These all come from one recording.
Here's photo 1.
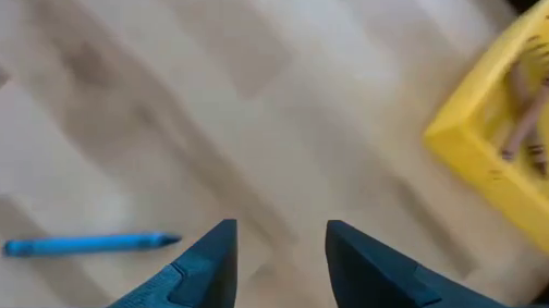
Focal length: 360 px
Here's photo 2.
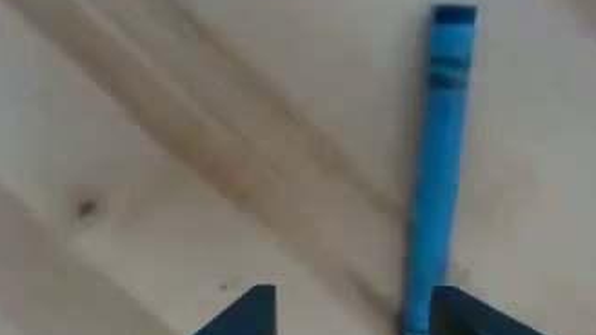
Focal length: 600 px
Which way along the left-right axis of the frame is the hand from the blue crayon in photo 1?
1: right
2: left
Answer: 1: right
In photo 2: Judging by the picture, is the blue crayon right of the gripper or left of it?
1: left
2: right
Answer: 2: right
